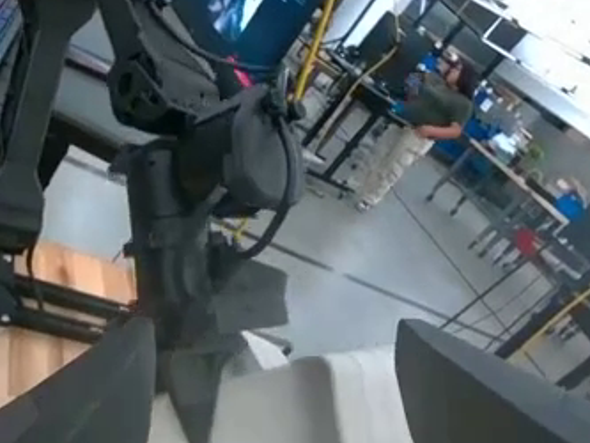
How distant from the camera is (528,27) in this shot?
551.1cm

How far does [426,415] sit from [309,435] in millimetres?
326

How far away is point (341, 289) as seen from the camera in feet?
12.129

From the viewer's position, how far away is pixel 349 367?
40.8 centimetres

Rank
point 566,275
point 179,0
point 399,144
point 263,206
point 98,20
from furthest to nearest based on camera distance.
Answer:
point 399,144 > point 566,275 > point 98,20 > point 179,0 > point 263,206

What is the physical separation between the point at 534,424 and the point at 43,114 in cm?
58.3

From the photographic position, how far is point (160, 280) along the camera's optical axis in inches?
14.44

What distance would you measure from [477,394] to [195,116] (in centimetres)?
32.1

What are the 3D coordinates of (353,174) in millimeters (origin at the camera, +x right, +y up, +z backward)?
(523, 434, -5462)

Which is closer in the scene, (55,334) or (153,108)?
(153,108)

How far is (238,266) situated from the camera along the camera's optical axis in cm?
38.7

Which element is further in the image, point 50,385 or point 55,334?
point 55,334

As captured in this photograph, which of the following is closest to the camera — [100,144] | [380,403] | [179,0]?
[380,403]

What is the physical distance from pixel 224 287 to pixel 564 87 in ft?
18.734

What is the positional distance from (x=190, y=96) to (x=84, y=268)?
51.0cm

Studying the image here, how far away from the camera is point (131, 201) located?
38.9 cm

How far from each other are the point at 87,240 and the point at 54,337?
70.87 inches

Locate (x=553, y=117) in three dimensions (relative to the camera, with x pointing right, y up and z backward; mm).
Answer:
(2300, 927, -5453)

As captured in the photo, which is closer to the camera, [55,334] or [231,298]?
[231,298]

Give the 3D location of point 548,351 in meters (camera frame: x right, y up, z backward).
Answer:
(1.614, -0.843, -3.852)

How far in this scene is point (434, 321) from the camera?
13.748ft

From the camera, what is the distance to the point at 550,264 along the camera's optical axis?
3.159 meters

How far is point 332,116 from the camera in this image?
516.5 cm
